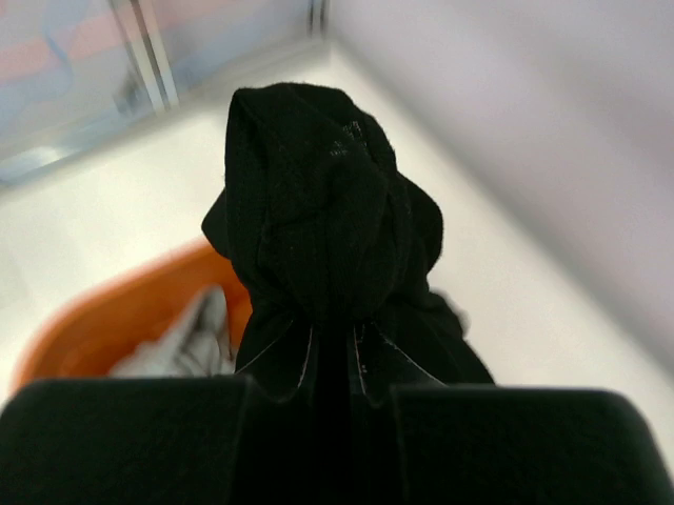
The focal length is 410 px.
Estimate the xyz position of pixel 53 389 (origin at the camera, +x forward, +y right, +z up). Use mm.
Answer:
(34, -24, -11)

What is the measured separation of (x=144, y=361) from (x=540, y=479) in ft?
1.261

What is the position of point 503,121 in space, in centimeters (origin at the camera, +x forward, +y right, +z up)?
(58.1, 23.6, 19.4)

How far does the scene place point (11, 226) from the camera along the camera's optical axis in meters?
0.531

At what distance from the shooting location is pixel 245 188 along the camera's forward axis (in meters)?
0.118

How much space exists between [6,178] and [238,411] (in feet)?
2.134

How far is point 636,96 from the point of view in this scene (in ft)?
1.437

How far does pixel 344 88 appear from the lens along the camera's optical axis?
0.745 m

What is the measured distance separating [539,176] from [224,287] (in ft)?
1.490

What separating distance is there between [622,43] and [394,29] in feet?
1.127

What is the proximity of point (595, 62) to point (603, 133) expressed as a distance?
0.081m

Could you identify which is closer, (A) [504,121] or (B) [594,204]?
(B) [594,204]

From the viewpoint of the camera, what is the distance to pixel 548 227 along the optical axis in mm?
607

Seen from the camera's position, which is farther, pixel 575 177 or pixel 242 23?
pixel 242 23

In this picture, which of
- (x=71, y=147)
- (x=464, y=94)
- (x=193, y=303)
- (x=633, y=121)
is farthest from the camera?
(x=464, y=94)

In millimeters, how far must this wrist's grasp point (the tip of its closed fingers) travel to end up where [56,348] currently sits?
282

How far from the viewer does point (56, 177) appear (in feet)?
1.839

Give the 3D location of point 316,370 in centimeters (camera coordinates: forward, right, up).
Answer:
(8.3, -0.4, -2.3)

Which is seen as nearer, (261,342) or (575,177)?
(261,342)

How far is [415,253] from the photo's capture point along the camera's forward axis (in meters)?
0.133

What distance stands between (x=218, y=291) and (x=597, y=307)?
53.5cm

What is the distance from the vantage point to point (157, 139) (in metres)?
0.620

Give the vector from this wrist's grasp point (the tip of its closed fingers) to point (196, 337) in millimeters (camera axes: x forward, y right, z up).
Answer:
(238, -133, -57)

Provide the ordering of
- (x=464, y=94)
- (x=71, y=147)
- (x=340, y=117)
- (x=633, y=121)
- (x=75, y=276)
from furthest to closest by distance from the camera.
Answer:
(x=464, y=94)
(x=71, y=147)
(x=75, y=276)
(x=633, y=121)
(x=340, y=117)

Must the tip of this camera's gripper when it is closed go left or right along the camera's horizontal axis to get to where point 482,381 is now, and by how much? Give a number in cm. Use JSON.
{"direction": "right", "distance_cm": 4.3}

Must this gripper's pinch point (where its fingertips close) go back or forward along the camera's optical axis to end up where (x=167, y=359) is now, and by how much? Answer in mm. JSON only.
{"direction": "forward", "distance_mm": 200}

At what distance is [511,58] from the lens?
1.729 feet
